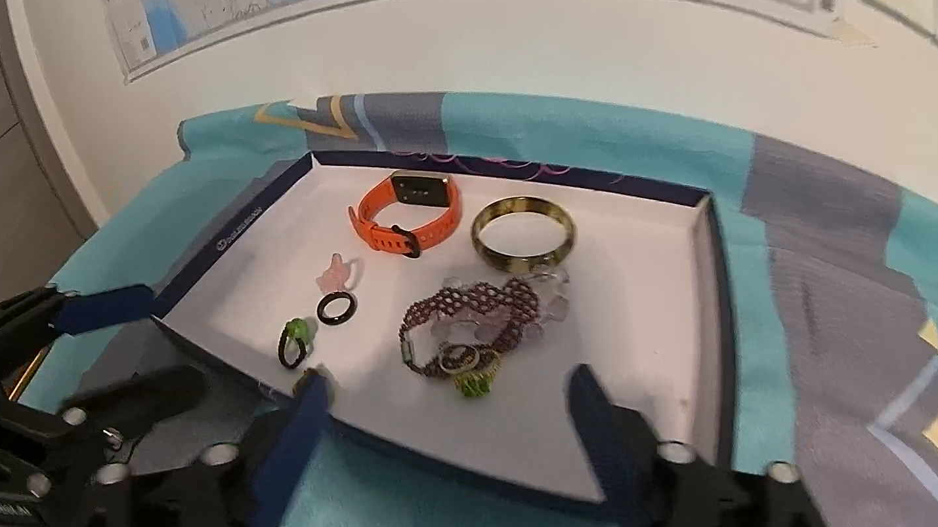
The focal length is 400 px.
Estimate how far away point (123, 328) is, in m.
0.234
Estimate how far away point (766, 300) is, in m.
0.173
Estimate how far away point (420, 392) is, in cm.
17.4
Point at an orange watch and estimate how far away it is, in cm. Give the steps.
Location: (405, 187)
Endpoints: (368, 244), (453, 180)
Size in pixels = sqrt((453 - 368)**2 + (244 - 180)**2) = 106 px
Physical size ~ 6.7 cm
Distance = focal length * physical size / size in pixels = 400 * 6.7 / 106 = 25.3 cm
